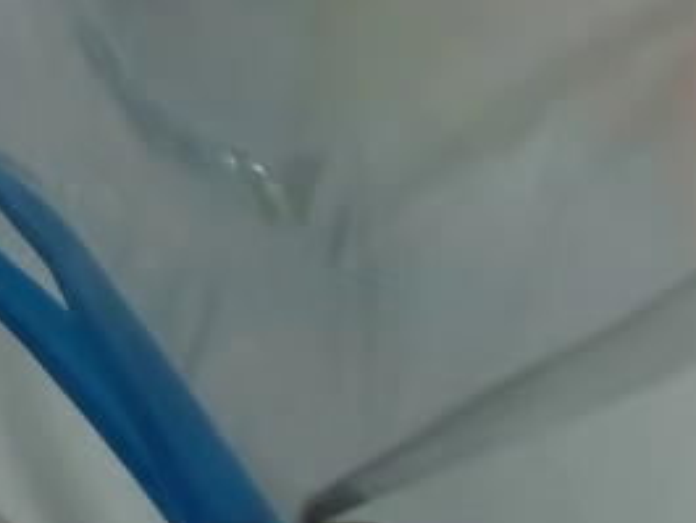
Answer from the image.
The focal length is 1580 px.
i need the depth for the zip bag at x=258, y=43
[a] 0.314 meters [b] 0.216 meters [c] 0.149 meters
[a]
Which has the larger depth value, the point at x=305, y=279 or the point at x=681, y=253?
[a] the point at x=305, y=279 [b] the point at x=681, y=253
[a]
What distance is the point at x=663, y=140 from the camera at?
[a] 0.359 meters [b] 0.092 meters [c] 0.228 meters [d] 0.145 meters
[c]
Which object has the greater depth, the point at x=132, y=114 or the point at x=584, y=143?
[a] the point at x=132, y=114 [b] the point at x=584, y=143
[a]
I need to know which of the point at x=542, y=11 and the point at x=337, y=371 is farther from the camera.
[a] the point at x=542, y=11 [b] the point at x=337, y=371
[b]
